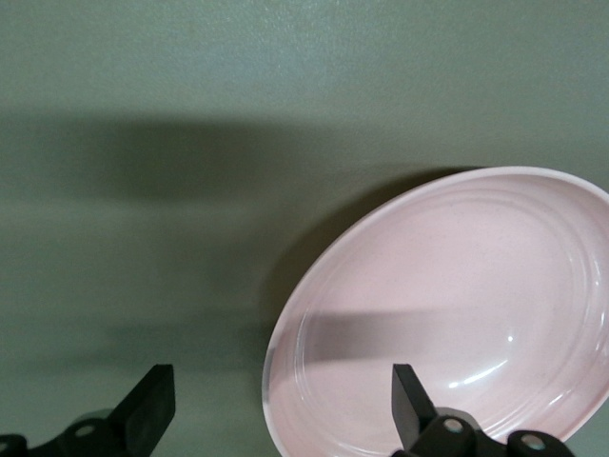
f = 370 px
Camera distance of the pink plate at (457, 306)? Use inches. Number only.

7.4

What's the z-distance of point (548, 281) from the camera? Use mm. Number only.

192

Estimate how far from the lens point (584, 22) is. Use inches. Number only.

5.8

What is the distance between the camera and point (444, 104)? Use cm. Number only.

15.0

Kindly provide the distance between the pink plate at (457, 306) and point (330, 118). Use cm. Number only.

11.5

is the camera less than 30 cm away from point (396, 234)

Yep.

